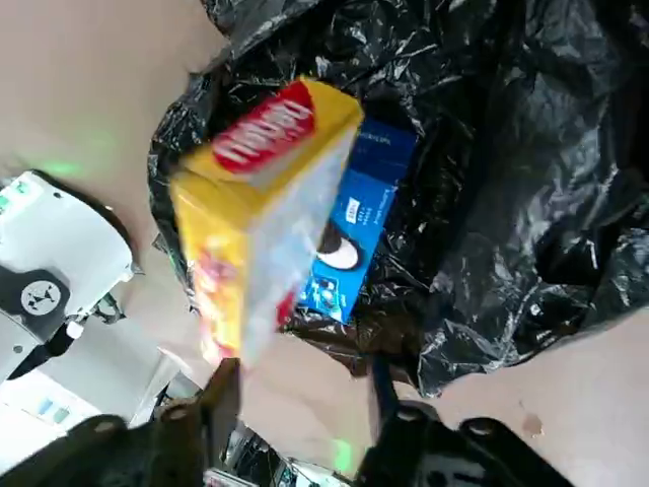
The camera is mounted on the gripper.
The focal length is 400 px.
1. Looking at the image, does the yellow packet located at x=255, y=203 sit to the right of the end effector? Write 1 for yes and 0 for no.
0
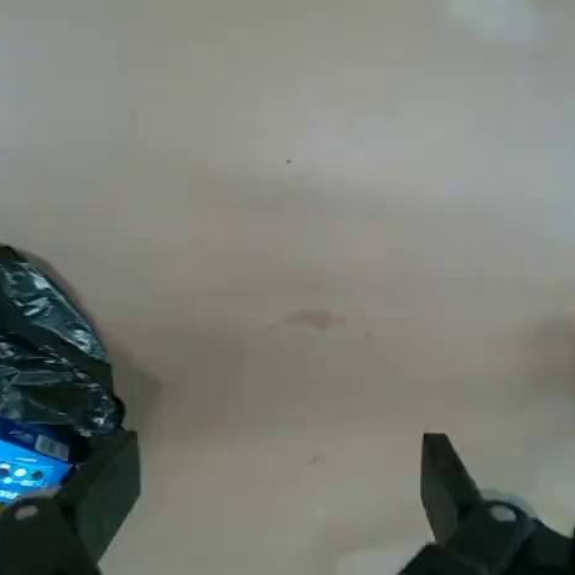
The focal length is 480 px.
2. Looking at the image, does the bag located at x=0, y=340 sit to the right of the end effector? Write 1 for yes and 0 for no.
0
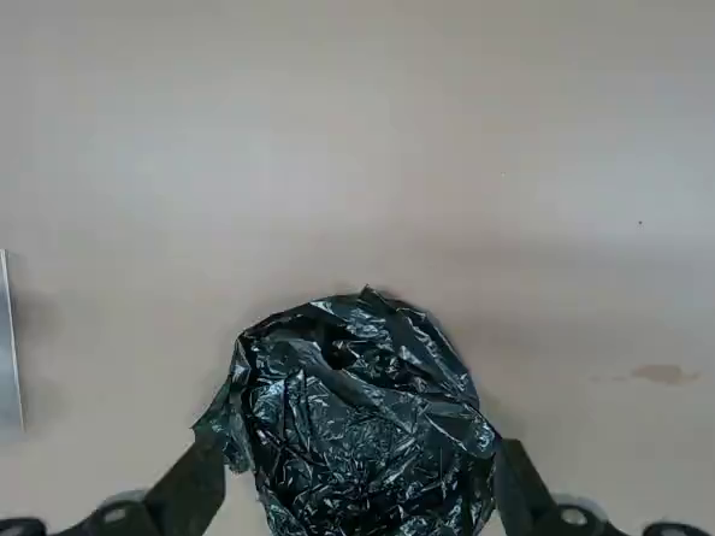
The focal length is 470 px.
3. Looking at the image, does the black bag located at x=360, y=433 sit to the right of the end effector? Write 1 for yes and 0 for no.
0
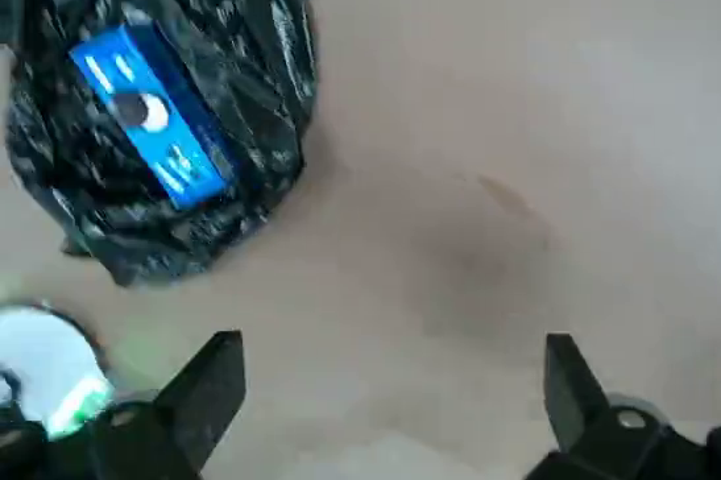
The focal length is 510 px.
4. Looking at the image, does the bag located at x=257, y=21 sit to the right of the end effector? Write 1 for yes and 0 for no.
0
